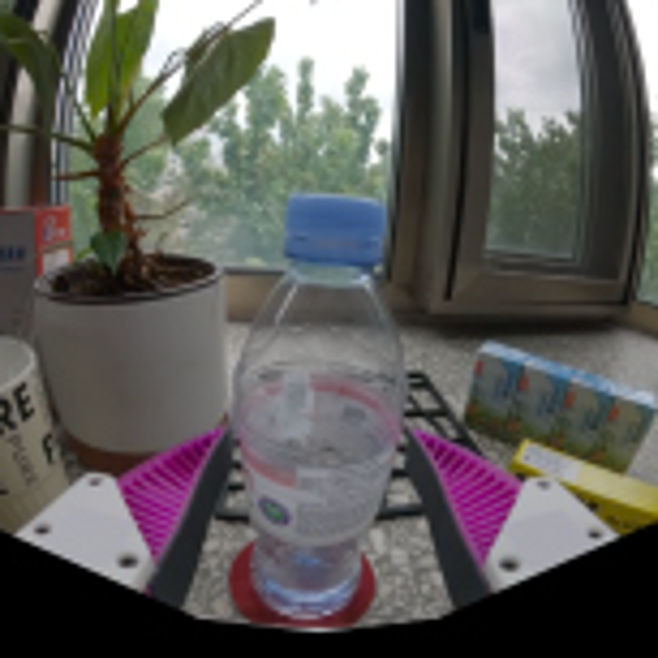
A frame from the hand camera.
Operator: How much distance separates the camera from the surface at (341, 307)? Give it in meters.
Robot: about 0.107 m
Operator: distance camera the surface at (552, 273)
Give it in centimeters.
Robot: about 68.1 cm
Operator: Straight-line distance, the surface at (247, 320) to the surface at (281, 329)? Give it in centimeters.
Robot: about 54.3 cm
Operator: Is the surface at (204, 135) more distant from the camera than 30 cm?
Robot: yes
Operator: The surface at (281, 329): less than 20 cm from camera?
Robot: yes
